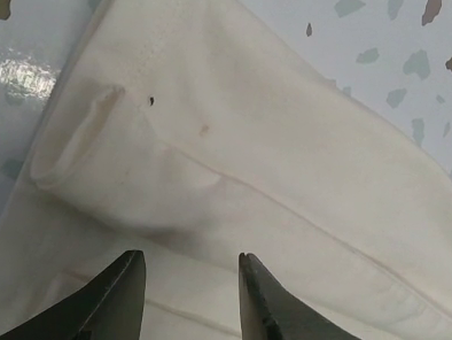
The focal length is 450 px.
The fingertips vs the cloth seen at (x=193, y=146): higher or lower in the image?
lower

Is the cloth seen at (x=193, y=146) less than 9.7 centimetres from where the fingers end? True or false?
true

